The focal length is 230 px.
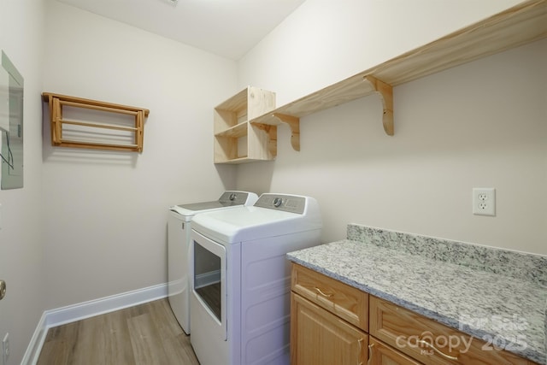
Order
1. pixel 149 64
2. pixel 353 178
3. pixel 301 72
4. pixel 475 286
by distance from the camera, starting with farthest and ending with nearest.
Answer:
pixel 149 64 > pixel 301 72 > pixel 353 178 > pixel 475 286

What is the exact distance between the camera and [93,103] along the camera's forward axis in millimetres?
1891

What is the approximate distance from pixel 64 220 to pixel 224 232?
1.57m

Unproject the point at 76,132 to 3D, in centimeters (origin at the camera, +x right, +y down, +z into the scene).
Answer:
(-161, -41, 187)

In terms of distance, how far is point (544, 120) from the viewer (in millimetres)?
821

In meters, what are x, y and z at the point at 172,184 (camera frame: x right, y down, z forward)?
(-1.03, 0.02, 2.31)

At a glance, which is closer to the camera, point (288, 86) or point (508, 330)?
point (508, 330)

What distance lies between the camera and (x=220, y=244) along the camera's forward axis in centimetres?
121

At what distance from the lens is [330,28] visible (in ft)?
5.22

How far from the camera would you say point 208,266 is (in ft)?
4.99

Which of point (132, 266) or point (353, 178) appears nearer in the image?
point (353, 178)

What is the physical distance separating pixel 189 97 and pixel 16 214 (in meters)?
1.69

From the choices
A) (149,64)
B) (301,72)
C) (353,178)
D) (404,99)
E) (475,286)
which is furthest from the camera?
(149,64)

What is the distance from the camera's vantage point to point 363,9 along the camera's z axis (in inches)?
54.1

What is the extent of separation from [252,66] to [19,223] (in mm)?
2245

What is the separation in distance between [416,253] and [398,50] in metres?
1.06

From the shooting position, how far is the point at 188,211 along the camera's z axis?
1774mm

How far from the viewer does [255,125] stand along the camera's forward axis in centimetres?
200

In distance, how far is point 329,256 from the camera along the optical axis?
111cm

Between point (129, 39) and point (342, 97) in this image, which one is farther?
point (129, 39)

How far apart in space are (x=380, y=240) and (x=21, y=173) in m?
2.04

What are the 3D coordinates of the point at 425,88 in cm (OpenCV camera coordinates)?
(75, -47, 113)

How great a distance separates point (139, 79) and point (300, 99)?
1.66 m
